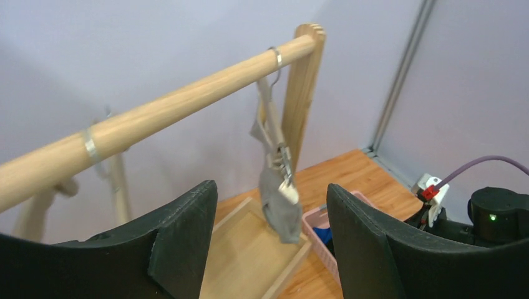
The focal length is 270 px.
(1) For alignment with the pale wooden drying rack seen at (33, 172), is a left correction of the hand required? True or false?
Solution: true
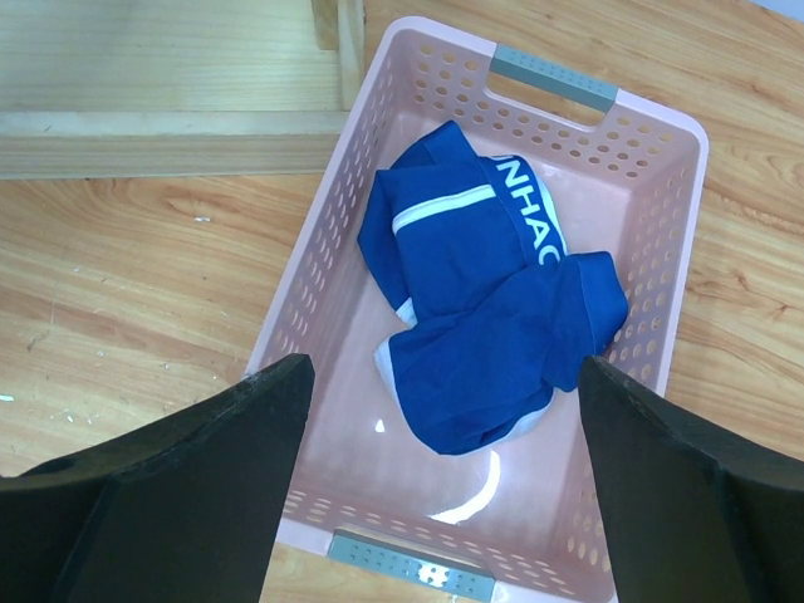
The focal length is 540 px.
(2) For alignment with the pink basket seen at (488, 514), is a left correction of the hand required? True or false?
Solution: false
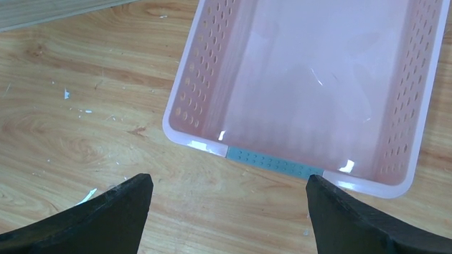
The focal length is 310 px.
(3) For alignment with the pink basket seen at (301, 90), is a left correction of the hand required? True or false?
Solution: false
